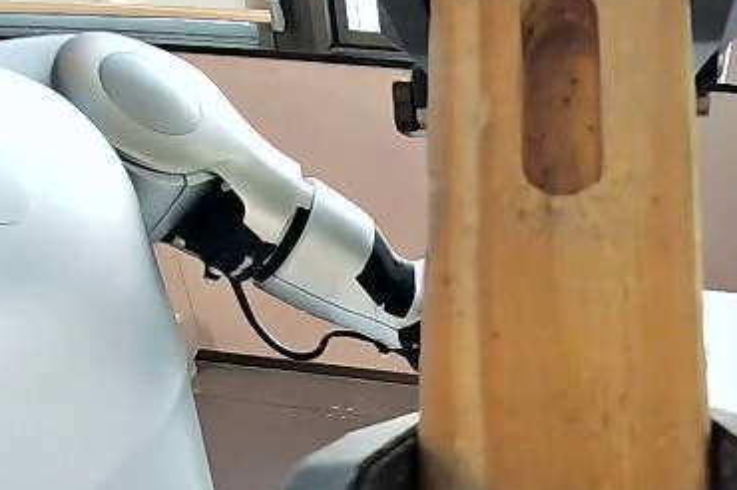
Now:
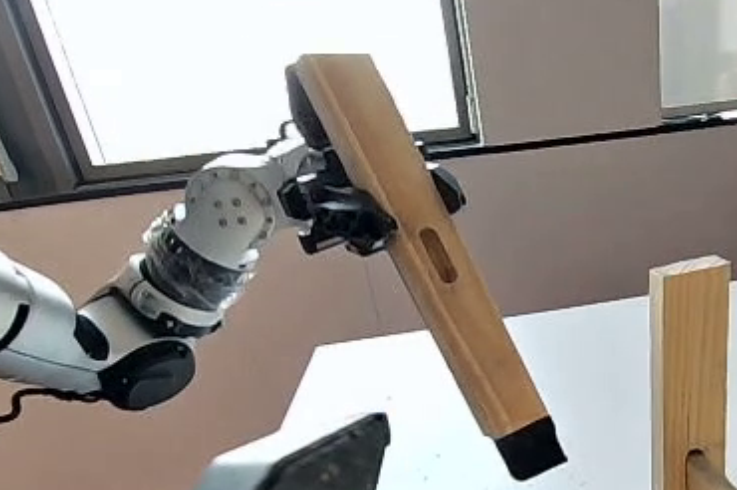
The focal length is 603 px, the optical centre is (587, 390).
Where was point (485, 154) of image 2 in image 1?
[724, 92]
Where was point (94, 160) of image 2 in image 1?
[351, 24]
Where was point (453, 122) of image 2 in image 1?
hidden
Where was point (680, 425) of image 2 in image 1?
out of view
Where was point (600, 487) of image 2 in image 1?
out of view
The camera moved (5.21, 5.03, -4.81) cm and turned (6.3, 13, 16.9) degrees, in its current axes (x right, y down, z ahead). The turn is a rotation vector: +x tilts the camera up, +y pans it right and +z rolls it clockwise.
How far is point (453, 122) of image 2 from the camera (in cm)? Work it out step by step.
Match in image 1: hidden, so can't triangulate
Estimated depth ≈ 145.4 cm
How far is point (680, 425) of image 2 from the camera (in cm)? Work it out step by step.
Match in image 1: out of view, so can't triangulate
Estimated depth ≈ 30.4 cm
